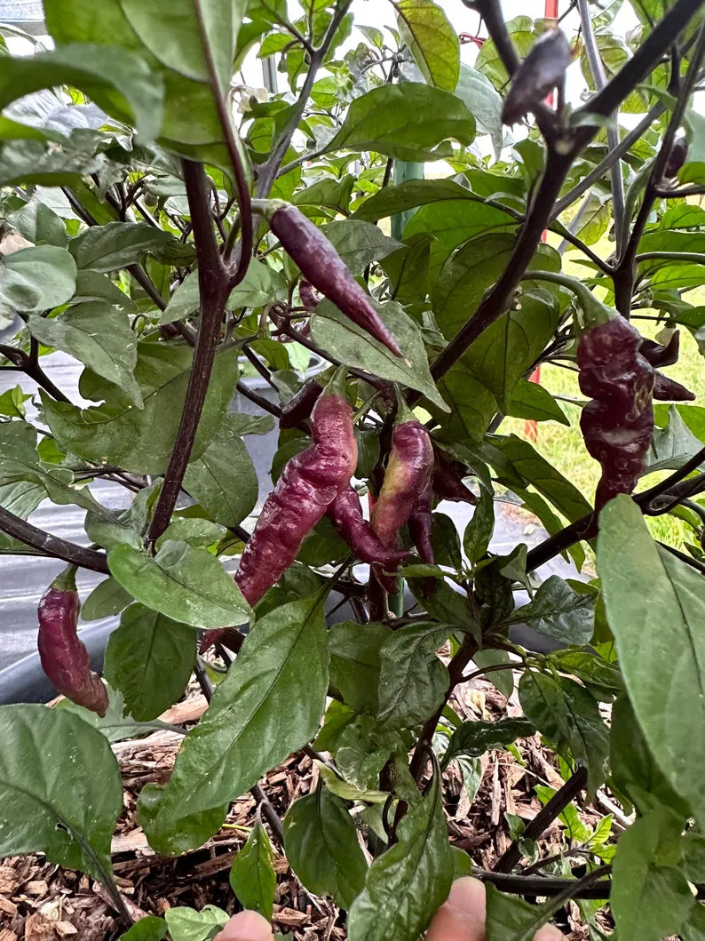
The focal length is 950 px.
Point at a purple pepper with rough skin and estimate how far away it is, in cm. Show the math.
Pixel: (402, 477)
Opposite edges: (380, 580), (415, 418)
Size in the image = sqrt((415 - 380)^2 + (580 - 418)^2) = 166 px
Real size: about 5.7 cm
Depth = focal length * real size / size in the image = 950 * 5.7 / 166 = 32.6 cm
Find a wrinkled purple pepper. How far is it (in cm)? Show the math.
Pixel: (328, 271)
Opposite edges: (277, 209), (400, 355)
Size in the image = sqrt((400 - 277)^2 + (355 - 209)^2) = 191 px
Real size: about 5.0 cm
Depth = focal length * real size / size in the image = 950 * 5.0 / 191 = 24.9 cm
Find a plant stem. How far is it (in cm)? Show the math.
Pixel: (205, 340)
Opposite edges: (154, 541), (205, 171)
Size in the image = sqrt((205 - 154)^2 + (541 - 171)^2) = 373 px
Real size: about 11.0 cm
Depth = focal length * real size / size in the image = 950 * 11.0 / 373 = 28.0 cm
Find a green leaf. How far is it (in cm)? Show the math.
Pixel: (244, 726)
Opposite edges: (158, 849), (321, 607)
Size in the image = sqrt((321 - 158)^2 + (849 - 607)^2) = 292 px
Real size: about 9.8 cm
Depth = focal length * real size / size in the image = 950 * 9.8 / 292 = 31.9 cm
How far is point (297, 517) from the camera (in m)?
0.327
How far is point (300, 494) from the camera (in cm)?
32.5
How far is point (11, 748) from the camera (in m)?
0.357
